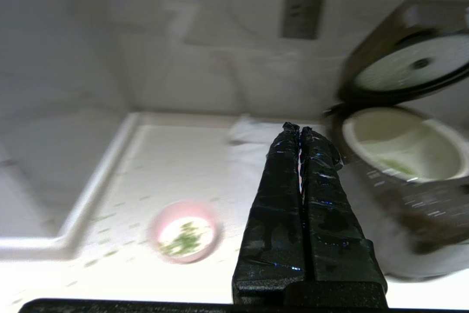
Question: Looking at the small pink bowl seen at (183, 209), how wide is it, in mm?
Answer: 125 mm

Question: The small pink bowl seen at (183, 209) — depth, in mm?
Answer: 552 mm

